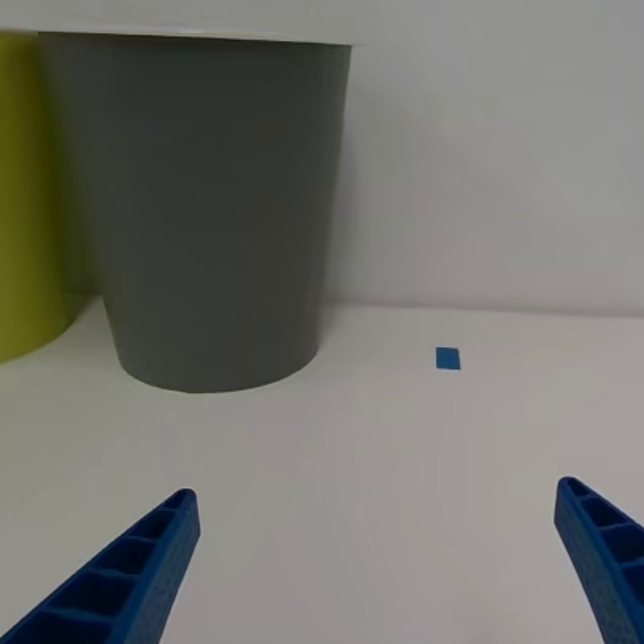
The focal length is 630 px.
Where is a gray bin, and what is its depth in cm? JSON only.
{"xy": [207, 205], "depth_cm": 37.3}
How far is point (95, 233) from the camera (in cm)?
40.3
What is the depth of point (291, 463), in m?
0.365
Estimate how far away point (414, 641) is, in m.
0.257
